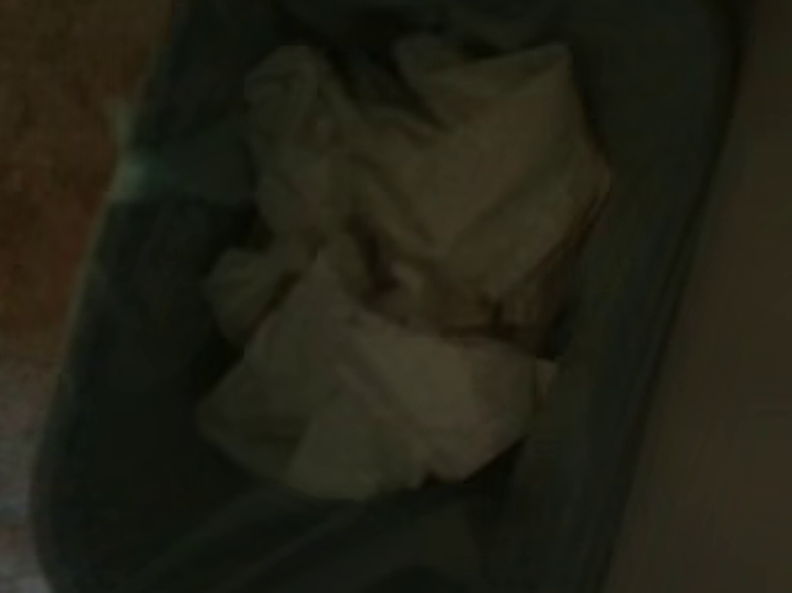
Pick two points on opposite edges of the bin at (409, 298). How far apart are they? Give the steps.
Actual size ≈ 26.0 cm
Opposite edges: (102, 219), (656, 363)
Size in the image = √((656 − 102)² + (363 − 219)²) = 572 px
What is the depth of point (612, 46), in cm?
72.9
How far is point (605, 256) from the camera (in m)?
0.77
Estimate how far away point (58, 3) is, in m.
0.98
